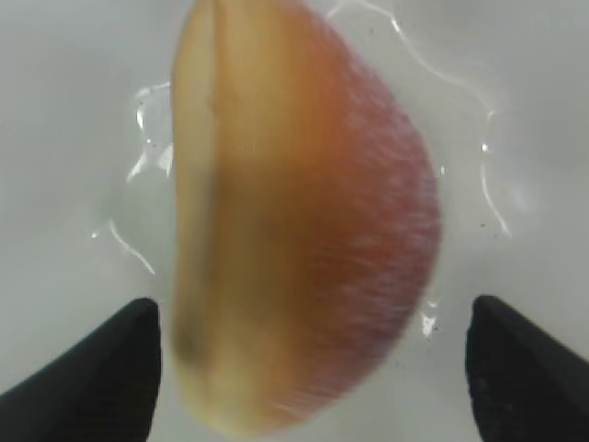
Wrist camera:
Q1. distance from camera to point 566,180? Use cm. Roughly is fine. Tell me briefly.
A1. From the lens, point 566,180 is about 15 cm away.

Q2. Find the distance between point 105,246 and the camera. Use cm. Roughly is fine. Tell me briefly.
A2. The distance from the camera to point 105,246 is 16 cm.

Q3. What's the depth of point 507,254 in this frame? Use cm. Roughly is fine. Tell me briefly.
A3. Seen from the camera, point 507,254 lies at a depth of 16 cm.

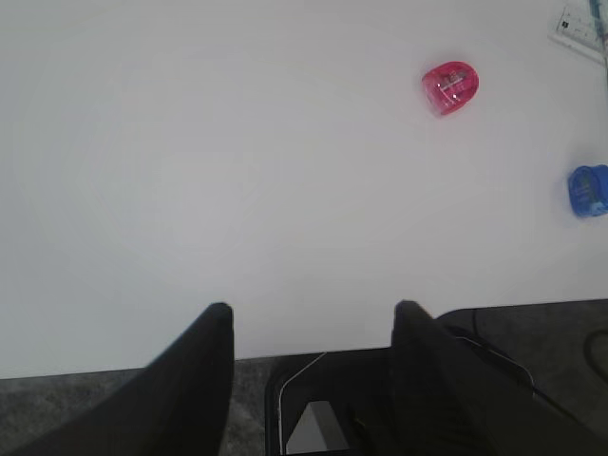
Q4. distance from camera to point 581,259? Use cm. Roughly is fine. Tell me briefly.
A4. From the lens, point 581,259 is about 38 cm away.

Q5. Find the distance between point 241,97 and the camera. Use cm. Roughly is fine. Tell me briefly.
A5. The distance from the camera to point 241,97 is 37 cm.

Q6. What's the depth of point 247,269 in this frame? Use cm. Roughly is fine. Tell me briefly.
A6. Seen from the camera, point 247,269 lies at a depth of 35 cm.

